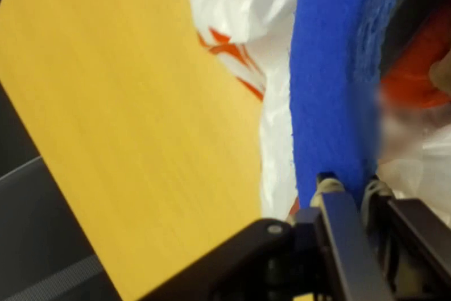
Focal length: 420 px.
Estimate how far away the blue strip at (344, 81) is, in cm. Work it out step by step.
Real size: about 3.4 cm
Endpoints: (291, 75), (377, 86)
Size in the image = sqrt((377 - 291)^2 + (86 - 75)^2) = 87 px
Distance from the camera = focal length * real size / size in the image = 420 * 3.4 / 87 = 16.4 cm
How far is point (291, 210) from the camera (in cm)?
27.7
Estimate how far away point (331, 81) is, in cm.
15.8
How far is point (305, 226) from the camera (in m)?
0.13
